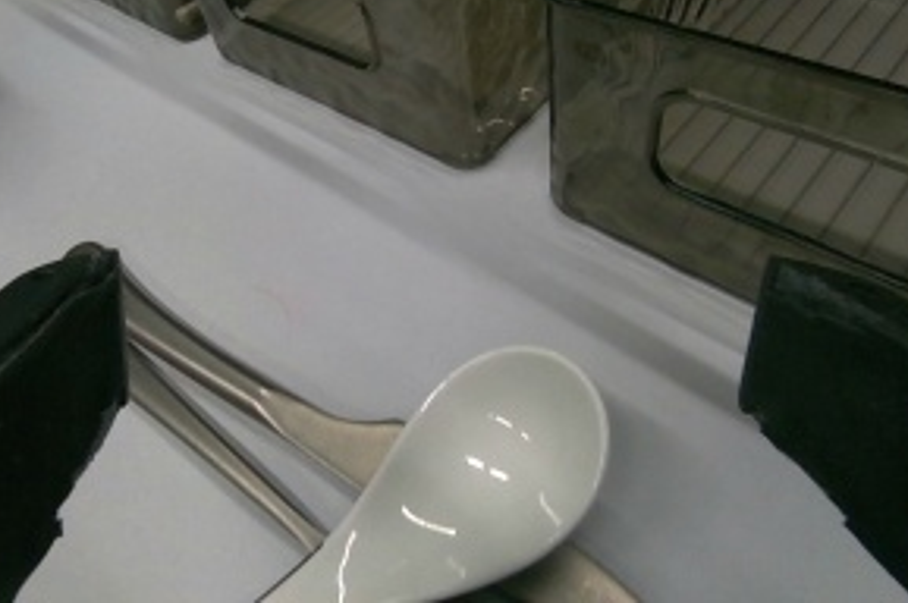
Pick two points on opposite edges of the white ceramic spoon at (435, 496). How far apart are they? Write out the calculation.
Real size: about 3.6 cm
Edge pixels: (387, 457), (521, 566)
Size in pixels = sqrt((521 - 387)^2 + (566 - 457)^2) = 173 px
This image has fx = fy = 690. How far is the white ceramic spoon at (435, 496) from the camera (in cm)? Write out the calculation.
Depth = focal length * real size / size in pixels = 690 * 3.6 / 173 = 14.4 cm
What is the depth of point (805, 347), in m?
0.076
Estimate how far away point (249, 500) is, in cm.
17.3
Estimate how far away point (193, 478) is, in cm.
18.0
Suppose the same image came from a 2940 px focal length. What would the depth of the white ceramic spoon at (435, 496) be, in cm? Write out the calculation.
Depth = focal length * real size / size in pixels = 2940 * 3.6 / 173 = 61.2 cm
